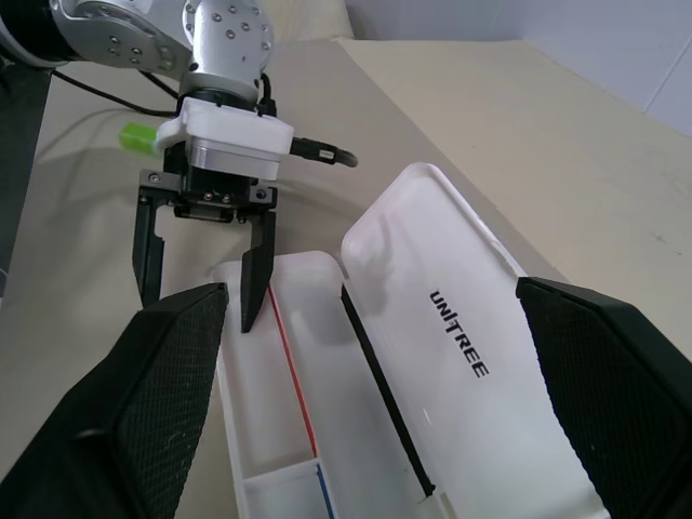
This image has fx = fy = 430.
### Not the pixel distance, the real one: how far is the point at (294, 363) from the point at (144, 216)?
Somewhere around 11.8 centimeters.

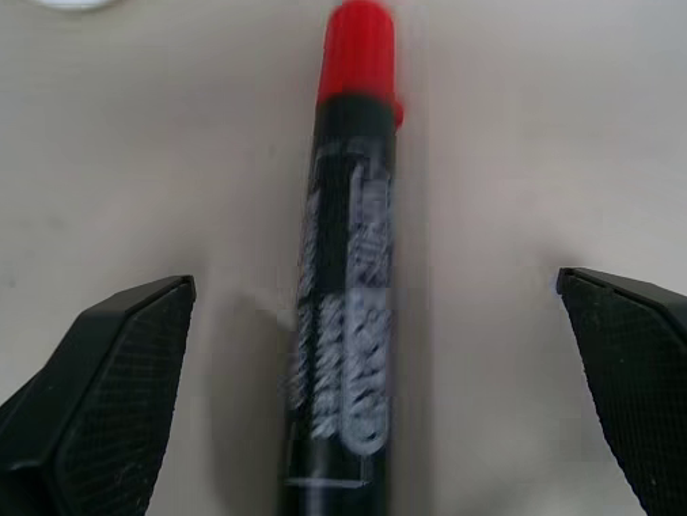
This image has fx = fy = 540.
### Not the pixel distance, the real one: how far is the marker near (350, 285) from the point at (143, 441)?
Somewhere around 3.8 centimeters.

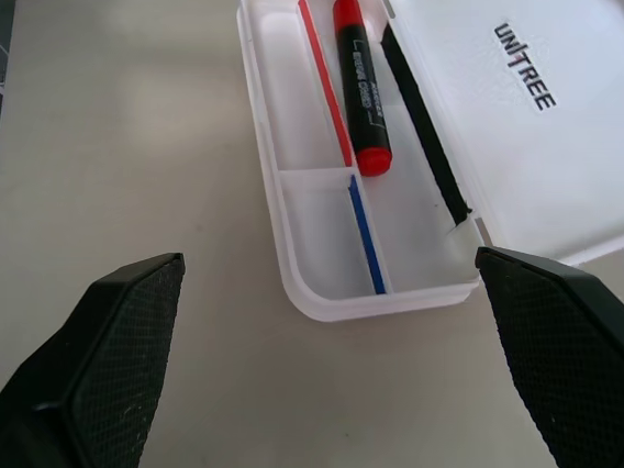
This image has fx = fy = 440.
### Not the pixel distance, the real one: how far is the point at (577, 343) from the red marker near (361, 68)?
Somewhere around 18.4 centimeters.

